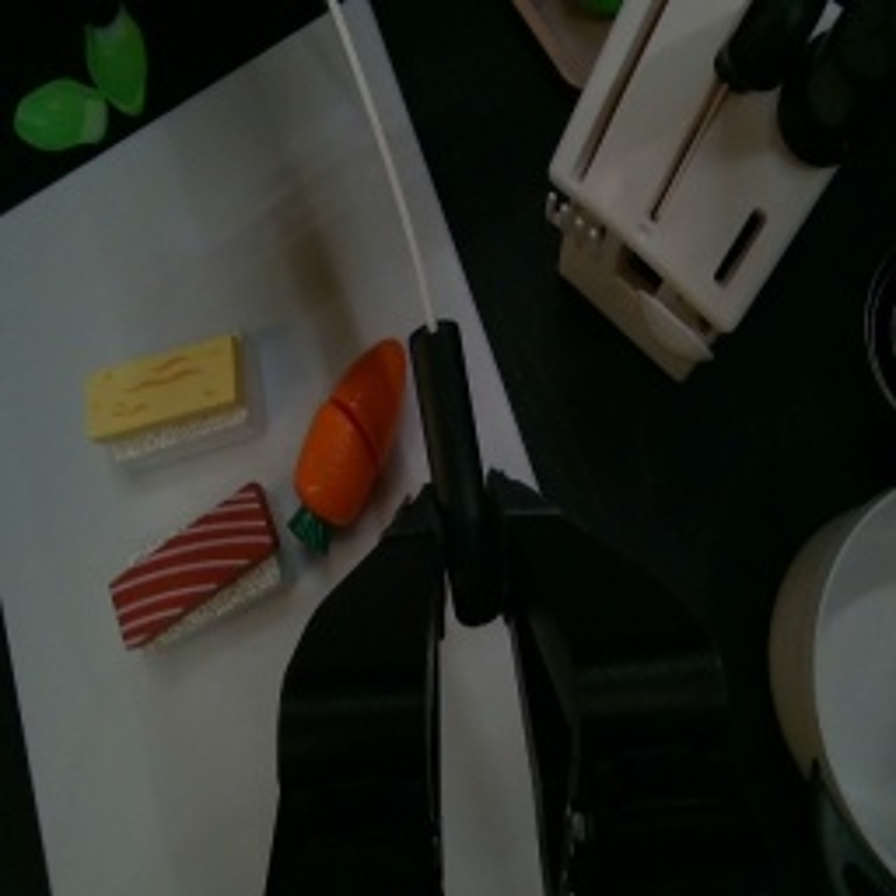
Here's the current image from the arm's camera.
From the camera's angle, does the carrot head right if it's pushed away from the yellow-topped block at x=204, y=379? Answer in JSON.
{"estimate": "yes"}
Suppose the yellow-topped block at x=204, y=379 moved straight down the image without any sideways drift. Would it end up in the left half of the frame? Answer in JSON.
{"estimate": "yes"}
If a marble started at the white cutting board at x=260, y=208 and rolled straight toward the left edge of the photo, would it cross the photo's centre line? Answer in JSON.
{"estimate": "no"}
A card covers exactly one half of the image, right or left. Which half must it be if the part of the white cutting board at x=260, y=208 is showing? Answer in JSON.
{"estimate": "right"}
